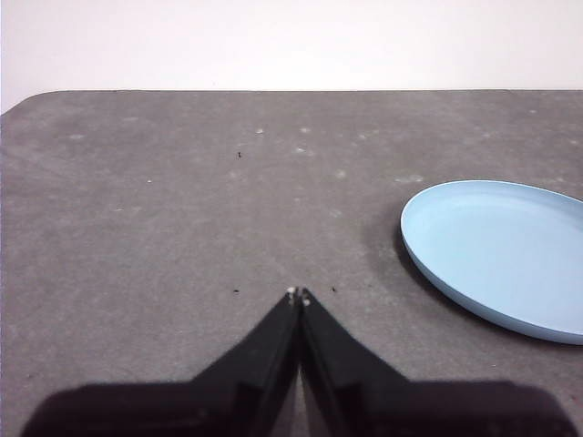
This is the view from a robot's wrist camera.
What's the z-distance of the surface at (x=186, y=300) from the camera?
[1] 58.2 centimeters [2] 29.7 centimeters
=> 2
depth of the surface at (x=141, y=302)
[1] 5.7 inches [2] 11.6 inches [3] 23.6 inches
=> 2
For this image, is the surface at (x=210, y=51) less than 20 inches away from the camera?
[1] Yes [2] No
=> 2
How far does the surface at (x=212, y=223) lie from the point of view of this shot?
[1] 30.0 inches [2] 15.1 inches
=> 2
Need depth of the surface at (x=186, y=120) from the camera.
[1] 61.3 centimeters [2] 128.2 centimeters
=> 1
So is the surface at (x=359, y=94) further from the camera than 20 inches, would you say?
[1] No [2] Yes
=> 2
